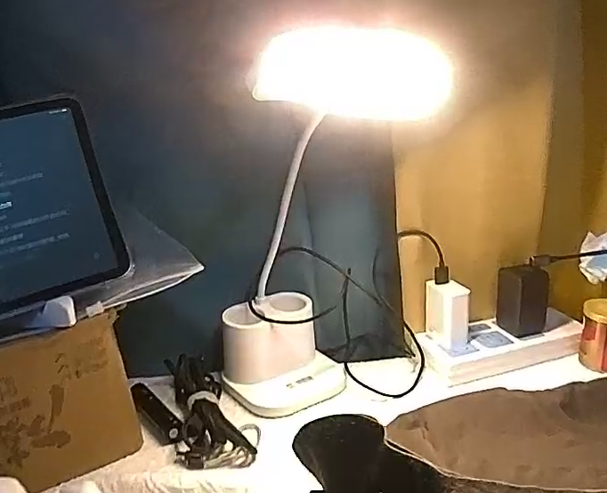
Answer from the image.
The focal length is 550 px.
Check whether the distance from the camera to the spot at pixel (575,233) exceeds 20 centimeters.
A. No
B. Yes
B. Yes
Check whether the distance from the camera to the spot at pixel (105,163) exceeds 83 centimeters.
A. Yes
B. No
B. No
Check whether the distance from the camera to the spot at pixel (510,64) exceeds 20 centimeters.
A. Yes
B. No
A. Yes
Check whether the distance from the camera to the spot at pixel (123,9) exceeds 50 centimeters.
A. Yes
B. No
B. No
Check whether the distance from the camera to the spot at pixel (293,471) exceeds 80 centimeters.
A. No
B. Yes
A. No
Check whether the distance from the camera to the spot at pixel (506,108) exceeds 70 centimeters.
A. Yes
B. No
B. No
